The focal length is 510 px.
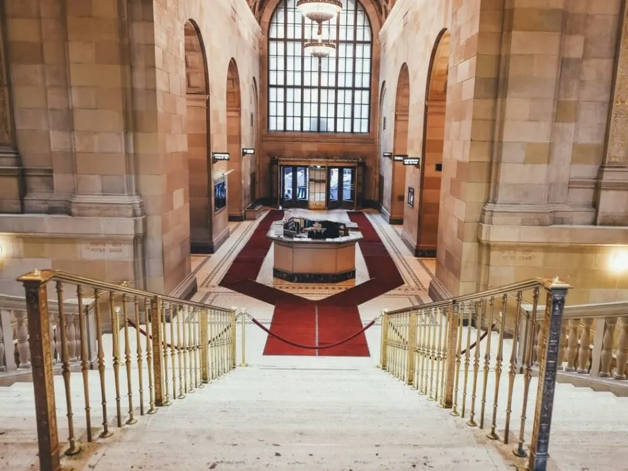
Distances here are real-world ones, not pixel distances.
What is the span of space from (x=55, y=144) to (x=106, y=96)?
3.54 feet

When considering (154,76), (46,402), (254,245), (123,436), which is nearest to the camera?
(46,402)

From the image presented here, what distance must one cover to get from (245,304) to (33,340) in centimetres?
671

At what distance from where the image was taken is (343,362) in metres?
6.66

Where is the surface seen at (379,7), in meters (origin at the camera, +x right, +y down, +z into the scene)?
(2.62, -9.07, 20.43)

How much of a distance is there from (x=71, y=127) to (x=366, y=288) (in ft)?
19.4

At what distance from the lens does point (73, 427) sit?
2893 mm

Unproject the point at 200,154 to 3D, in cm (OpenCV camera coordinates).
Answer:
(-260, -186, 1175)

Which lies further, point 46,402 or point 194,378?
point 194,378

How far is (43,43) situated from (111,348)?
4.34 meters

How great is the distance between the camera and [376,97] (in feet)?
70.0

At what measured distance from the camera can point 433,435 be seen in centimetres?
300

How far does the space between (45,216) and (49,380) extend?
221 inches

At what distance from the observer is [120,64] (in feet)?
23.2

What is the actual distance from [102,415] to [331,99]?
20.0 m

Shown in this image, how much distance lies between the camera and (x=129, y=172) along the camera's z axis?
734cm

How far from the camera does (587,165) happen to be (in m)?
7.43

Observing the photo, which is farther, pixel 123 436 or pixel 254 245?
pixel 254 245

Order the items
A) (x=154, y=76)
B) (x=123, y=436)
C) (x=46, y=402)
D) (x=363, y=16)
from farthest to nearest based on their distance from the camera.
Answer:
1. (x=363, y=16)
2. (x=154, y=76)
3. (x=123, y=436)
4. (x=46, y=402)

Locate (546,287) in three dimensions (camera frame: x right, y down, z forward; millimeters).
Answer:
(1132, 252, 2507)

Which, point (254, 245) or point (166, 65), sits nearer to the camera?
point (166, 65)

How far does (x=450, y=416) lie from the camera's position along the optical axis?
3.54 metres

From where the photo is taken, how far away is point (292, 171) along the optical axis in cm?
2186
